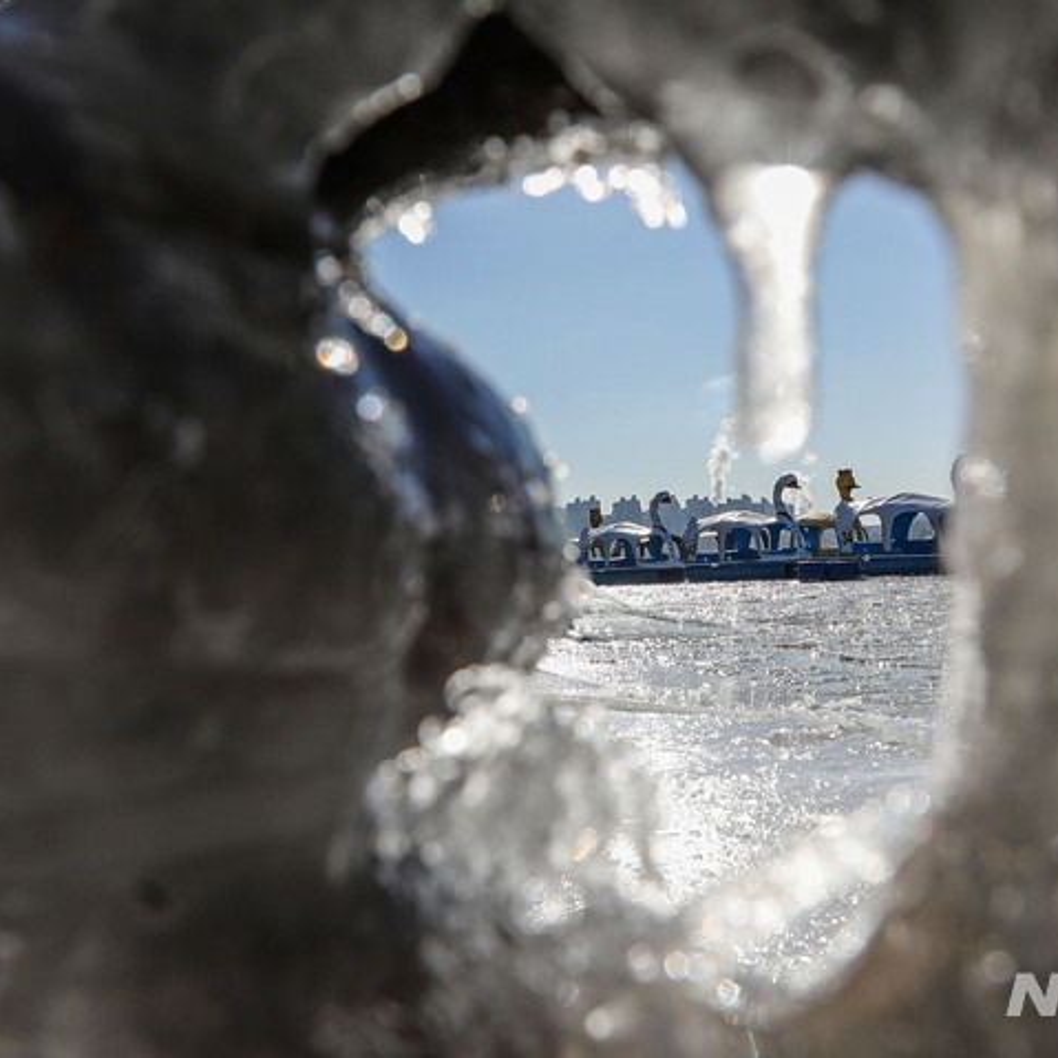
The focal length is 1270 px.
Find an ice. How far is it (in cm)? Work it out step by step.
Pixel: (774, 297)
Endpoints: (771, 166), (778, 458)
Apparent size = √((778 - 771)² + (458 - 166)²) = 292 px
Physical size ≈ 5.5 cm
Depth = focal length · physical size / apparent size = 1270 · 5.5 / 292 = 23.9 cm
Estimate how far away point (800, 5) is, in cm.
21.1
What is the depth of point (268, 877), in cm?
29.1
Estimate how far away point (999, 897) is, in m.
0.214
